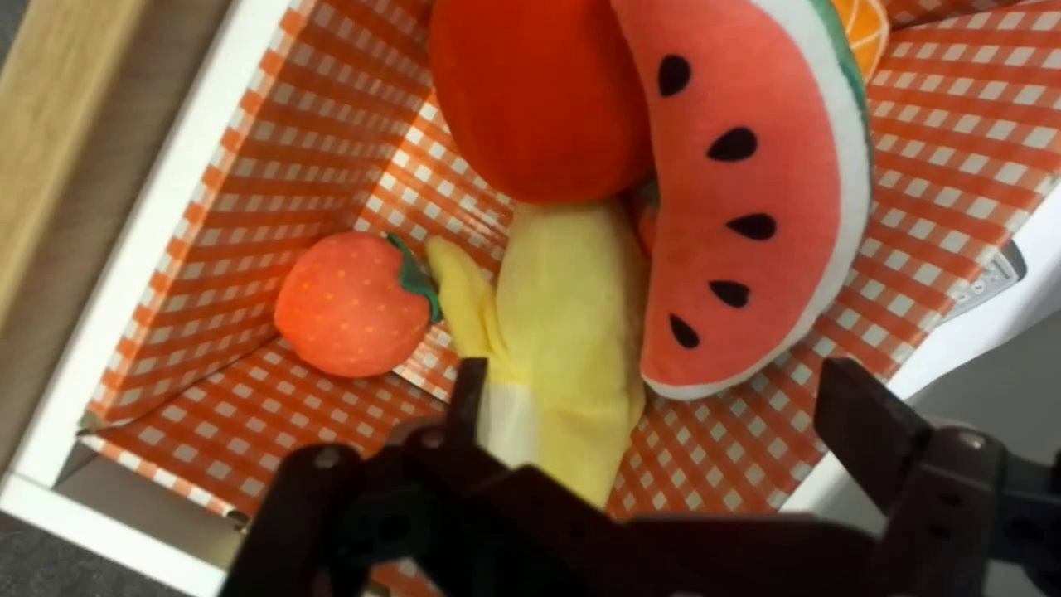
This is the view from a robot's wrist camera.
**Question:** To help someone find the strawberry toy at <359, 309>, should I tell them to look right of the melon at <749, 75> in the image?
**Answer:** no

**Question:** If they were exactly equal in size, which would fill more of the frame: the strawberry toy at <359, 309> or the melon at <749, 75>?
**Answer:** the melon

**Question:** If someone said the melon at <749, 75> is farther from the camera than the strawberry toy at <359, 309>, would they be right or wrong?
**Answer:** wrong

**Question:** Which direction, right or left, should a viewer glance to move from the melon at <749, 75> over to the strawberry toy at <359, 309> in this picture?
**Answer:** left

